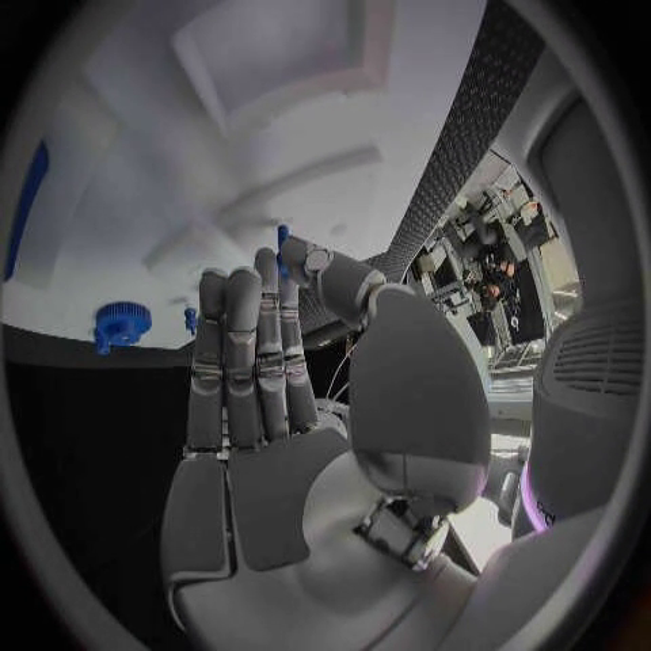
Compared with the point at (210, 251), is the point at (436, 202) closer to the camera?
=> Nope
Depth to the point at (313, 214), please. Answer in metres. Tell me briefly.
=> Looks like 0.127 meters.
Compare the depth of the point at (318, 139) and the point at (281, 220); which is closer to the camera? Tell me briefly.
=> Looks like the point at (318, 139).
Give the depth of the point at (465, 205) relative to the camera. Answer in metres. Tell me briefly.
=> About 1.553 meters.
